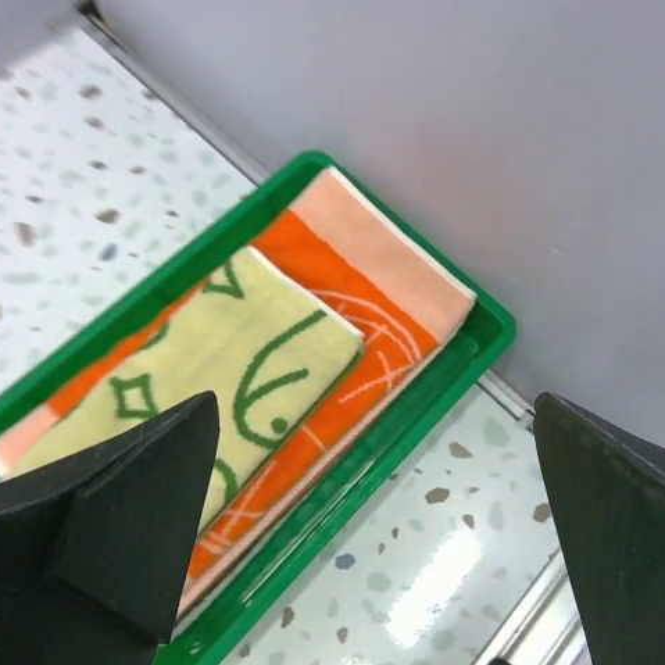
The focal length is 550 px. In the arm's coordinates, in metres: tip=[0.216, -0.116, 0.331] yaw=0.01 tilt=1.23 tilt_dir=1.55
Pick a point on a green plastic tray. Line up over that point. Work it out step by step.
Green plastic tray: at (308, 526)
Spot straight below the gripper: (347, 495)
Error right in the image ≈ -0.030 m
Error up in the image ≈ -0.023 m
Image right, in the arm's axes = (cos(yaw), sin(yaw)) = (cos(0.01), sin(0.01)) = (1.000, 0.010)
Image up, in the arm's axes = (-sin(yaw), cos(yaw)) = (-0.010, 1.000)
Move = error right * image right + error up * image up = -0.030 * (1.000, 0.010) + (-0.023) * (-0.010, 1.000) = (-0.030, -0.023) m
Target = tip + move = (0.216, -0.116) + (-0.030, -0.023) = (0.186, -0.139) m
Length of the move = sqrt((-0.030)^2 + (-0.023)^2) = 0.038 m
Already lined up (within 0.02 m)? 0.038 >= 0.02, so no
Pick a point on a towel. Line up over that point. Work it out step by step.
Towel: at (253, 339)
Spot straight below the gripper: (347, 495)
Error right in the image ≈ -0.076 m
Error up in the image ≈ 0.113 m
Image right, in the arm's axes = (cos(yaw), sin(yaw)) = (cos(0.01), sin(0.01)) = (1.000, 0.010)
Image up, in the arm's axes = (-sin(yaw), cos(yaw)) = (-0.010, 1.000)
Move = error right * image right + error up * image up = -0.076 * (1.000, 0.010) + 0.113 * (-0.010, 1.000) = (-0.077, 0.112) m
Target = tip + move = (0.216, -0.116) + (-0.077, 0.112) = (0.139, -0.004) m
Length of the move = sqrt((-0.077)^2 + 0.112^2) = 0.136 m
Already lined up (within 0.02 m)? 0.136 >= 0.02, so no
